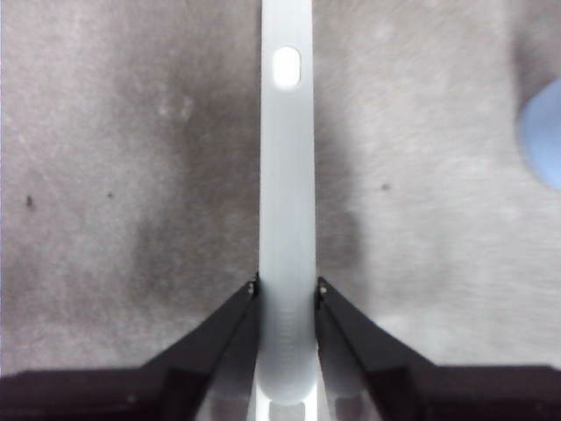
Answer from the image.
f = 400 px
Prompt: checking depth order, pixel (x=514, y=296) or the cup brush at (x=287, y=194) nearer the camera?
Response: cup brush at (x=287, y=194)

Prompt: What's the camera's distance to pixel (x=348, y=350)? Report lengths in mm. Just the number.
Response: 88

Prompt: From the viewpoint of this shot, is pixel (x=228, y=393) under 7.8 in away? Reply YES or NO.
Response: YES

